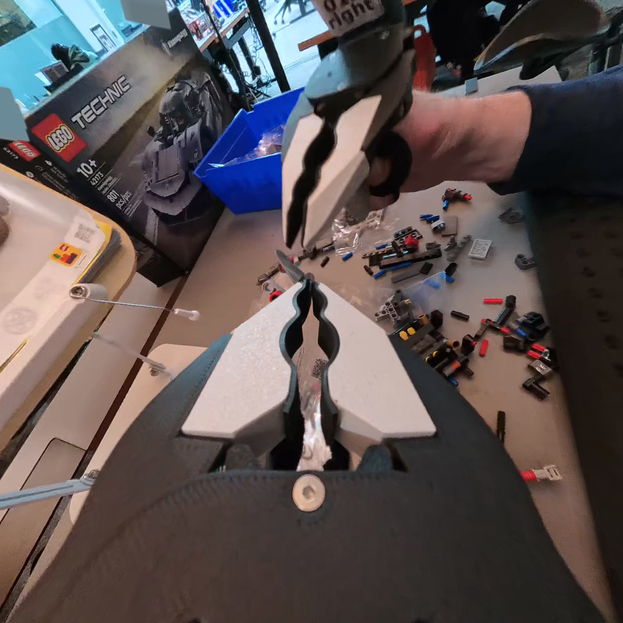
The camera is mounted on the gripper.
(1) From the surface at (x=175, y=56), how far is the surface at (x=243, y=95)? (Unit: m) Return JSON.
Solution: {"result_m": 2.856}
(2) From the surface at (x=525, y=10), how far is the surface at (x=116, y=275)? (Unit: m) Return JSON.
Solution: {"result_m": 0.562}
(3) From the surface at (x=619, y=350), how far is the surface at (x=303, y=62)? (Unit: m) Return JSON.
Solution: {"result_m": 4.080}
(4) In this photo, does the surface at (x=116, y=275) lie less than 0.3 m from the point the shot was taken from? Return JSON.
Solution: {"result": true}
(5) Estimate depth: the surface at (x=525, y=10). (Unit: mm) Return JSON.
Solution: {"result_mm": 322}
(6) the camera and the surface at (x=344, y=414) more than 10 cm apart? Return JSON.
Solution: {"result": false}
